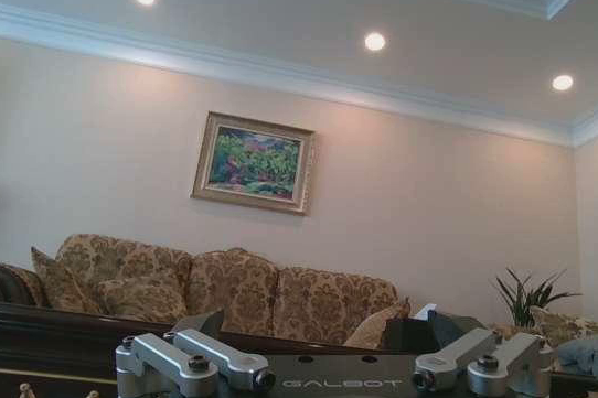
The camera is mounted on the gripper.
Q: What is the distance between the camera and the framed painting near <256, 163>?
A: Around 319.2 centimeters.
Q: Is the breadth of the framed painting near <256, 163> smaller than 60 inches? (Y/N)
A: Y.
